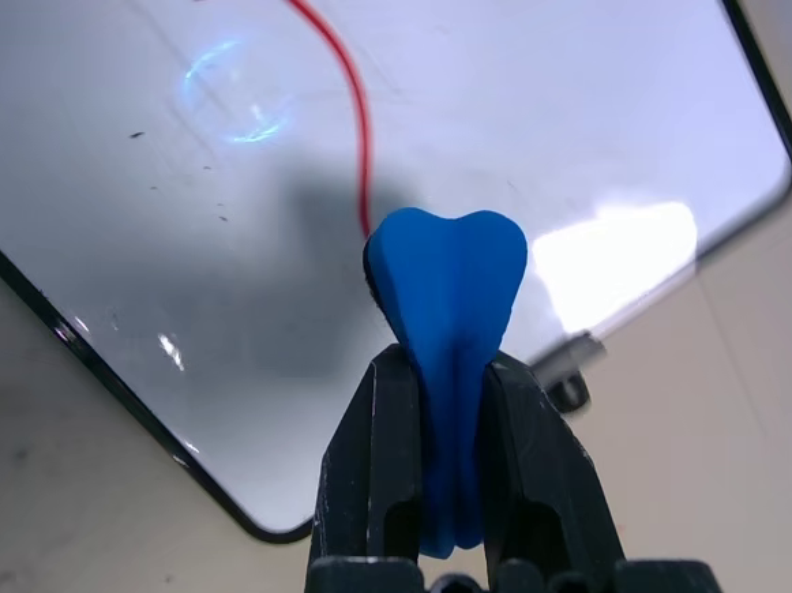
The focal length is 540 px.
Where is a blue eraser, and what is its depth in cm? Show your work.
Position in the image: (445, 293)
Opposite edges: (434, 552), (447, 218)
Size in pixels = sqrt((447 - 434)^2 + (552 - 218)^2) = 334 px
Physical size: about 6.7 cm
Distance from the camera = focal length * physical size / size in pixels = 540 * 6.7 / 334 = 10.8 cm
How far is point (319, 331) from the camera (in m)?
0.16
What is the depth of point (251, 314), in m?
0.16
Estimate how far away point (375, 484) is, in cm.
7.9
